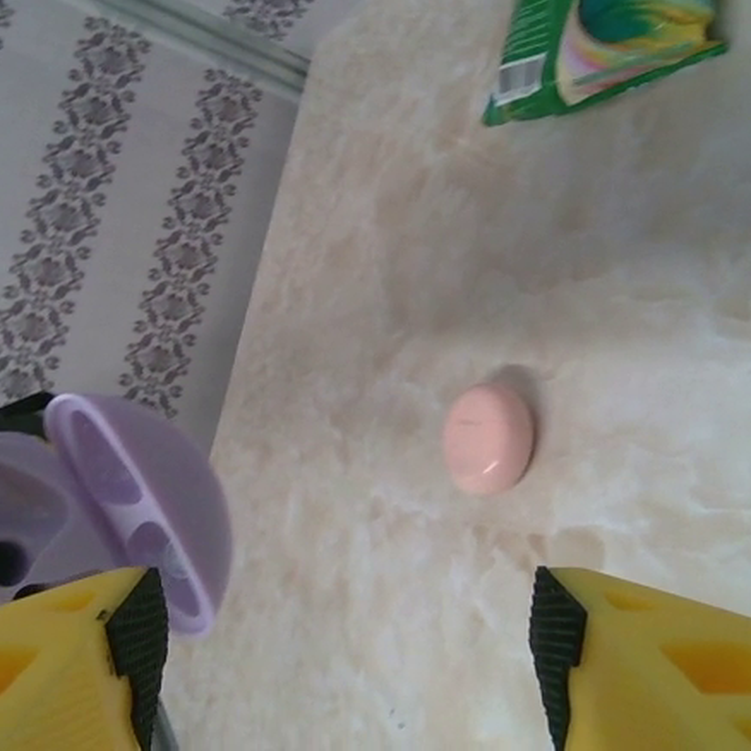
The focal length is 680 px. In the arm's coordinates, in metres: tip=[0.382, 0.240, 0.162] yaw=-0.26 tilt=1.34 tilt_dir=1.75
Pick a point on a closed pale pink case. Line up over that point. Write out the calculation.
Closed pale pink case: pixel (489, 438)
Spot straight below the gripper: right of the picture
Offset right in the picture ≈ -0.107 m
Offset up in the picture ≈ 0.108 m
Picture right, in the arm's axes = (cos(yaw), sin(yaw)) = (cos(-0.26), sin(-0.26)) = (0.966, -0.257)
Picture up, in the arm's axes = (-sin(yaw), cos(yaw)) = (0.257, 0.966)
Move = offset right × picture right + offset up × picture up = -0.107 × (0.966, -0.257) + 0.108 × (0.257, 0.966) = (-0.076, 0.132) m
Goal = tip + move = (0.382, 0.240) + (-0.076, 0.132) = (0.306, 0.372) m
Length of the move = √((-0.076)² + 0.132²) = 0.152 m
Lined up before moving (within 0.02 m)? 0.152 ≥ 0.02, so no
